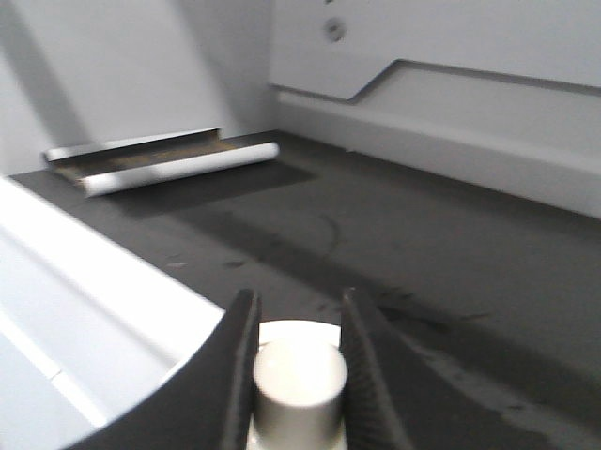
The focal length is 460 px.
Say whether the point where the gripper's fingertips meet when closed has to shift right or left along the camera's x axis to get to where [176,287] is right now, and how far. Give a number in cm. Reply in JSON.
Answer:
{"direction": "left", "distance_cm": 13.9}

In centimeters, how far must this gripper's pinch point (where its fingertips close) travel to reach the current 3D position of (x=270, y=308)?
40.6

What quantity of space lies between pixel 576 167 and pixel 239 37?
78.2 cm

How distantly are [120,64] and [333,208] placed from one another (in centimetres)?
50.6

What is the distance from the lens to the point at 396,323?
513 mm

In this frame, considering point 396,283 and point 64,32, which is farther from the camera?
point 64,32

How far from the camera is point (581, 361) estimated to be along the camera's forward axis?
48.3 centimetres

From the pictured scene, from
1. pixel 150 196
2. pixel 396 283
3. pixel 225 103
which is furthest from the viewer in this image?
pixel 225 103

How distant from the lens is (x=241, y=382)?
0.278 feet

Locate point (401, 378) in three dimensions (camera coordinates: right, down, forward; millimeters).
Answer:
(16, 28, 78)

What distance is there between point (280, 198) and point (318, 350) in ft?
2.340

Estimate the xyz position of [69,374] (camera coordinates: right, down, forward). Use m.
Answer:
(-0.328, 0.231, 0.652)

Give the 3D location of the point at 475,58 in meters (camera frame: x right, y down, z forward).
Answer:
(0.336, -0.297, 0.918)

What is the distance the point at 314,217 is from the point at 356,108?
0.469m

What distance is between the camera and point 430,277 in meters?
0.612

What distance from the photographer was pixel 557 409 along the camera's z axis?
1.371 feet

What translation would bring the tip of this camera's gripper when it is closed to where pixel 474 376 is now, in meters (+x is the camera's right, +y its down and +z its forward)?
(0.163, 0.130, 0.328)

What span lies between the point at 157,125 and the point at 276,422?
98.2 cm

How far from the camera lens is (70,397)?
0.665m

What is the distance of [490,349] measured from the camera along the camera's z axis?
1.600 feet

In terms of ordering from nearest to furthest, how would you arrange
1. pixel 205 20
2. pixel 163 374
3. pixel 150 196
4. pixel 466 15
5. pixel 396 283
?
1. pixel 163 374
2. pixel 396 283
3. pixel 150 196
4. pixel 466 15
5. pixel 205 20

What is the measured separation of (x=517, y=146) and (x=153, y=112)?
75.1 cm

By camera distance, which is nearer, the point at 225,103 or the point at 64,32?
the point at 64,32

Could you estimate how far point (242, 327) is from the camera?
9.4 cm

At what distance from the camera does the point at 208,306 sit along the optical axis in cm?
48.2

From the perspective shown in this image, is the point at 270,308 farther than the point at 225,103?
No

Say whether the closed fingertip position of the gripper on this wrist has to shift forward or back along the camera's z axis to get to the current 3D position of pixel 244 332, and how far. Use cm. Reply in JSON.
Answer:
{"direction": "back", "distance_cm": 2.8}
